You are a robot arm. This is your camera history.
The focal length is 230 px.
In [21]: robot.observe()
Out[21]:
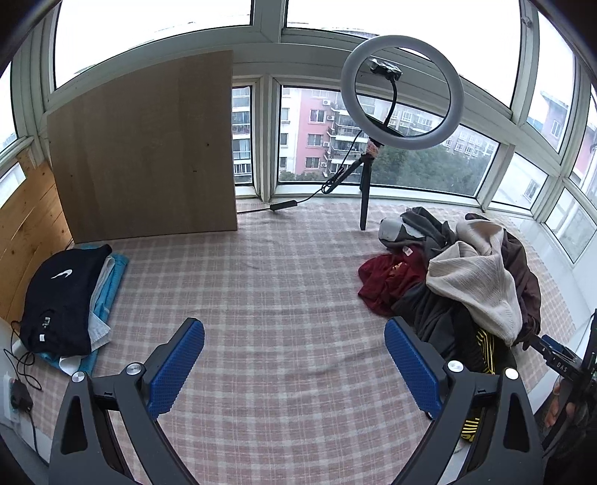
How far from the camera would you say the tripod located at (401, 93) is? 15.4 inches.
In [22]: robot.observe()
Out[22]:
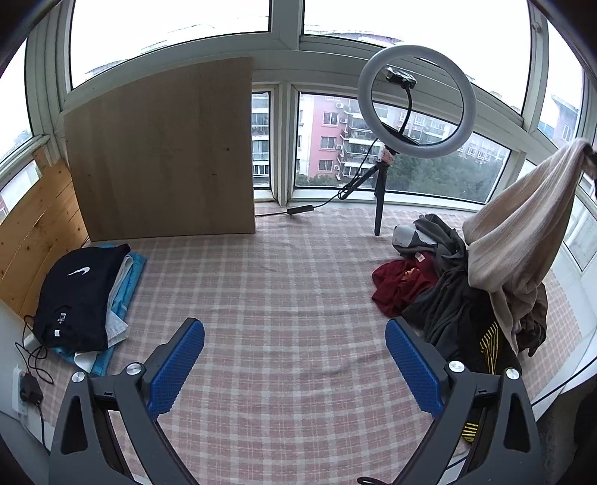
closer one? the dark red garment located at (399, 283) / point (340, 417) Point (340, 417).
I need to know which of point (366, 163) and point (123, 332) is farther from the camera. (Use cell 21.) Point (366, 163).
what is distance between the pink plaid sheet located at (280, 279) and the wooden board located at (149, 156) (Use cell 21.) 14.9 inches.
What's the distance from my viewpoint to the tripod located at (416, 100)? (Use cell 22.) 15.4 inches.
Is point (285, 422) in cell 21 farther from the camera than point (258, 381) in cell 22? Nope.
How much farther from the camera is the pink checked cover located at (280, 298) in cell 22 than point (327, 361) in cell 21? 3.6 inches.
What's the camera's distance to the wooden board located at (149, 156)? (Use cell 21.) 14.9 inches.
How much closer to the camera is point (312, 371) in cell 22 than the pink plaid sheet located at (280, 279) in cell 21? 4.2 inches.
